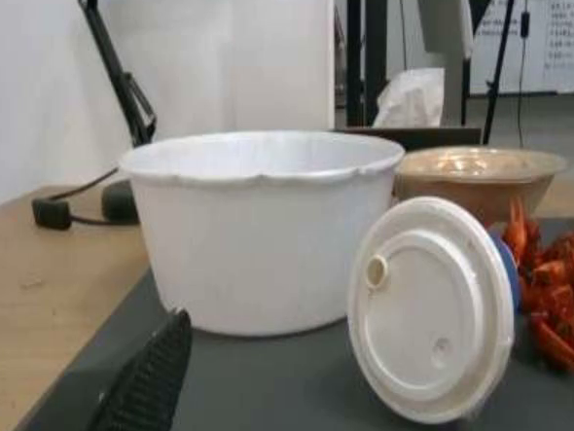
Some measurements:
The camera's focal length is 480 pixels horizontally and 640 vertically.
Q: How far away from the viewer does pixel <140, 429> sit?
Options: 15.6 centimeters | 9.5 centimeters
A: 9.5 centimeters
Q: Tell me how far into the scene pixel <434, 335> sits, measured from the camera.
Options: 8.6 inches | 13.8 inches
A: 8.6 inches
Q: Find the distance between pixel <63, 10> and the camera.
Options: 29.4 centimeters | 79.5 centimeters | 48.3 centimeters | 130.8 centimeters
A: 79.5 centimeters
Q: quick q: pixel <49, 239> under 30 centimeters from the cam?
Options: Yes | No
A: No
